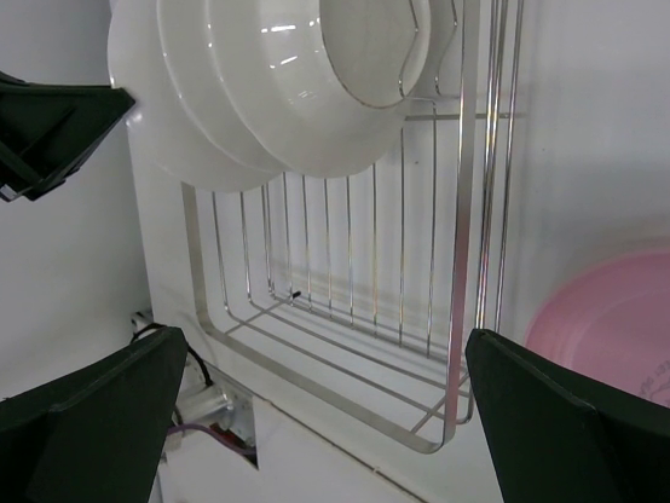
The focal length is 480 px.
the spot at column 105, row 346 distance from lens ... 96 cm
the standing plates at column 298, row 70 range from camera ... 26 cm
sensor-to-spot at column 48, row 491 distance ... 8 cm
